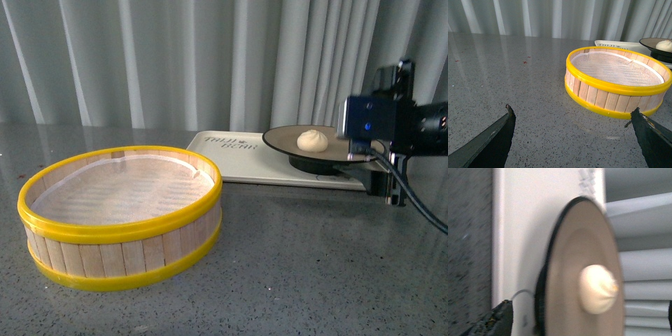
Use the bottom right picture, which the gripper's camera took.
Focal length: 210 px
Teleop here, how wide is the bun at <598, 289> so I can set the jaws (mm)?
Somewhere near 47 mm.
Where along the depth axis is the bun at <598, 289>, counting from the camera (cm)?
23.4 cm from the camera.
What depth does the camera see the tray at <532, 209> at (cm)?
The camera is 22.1 cm from the tray at <532, 209>.
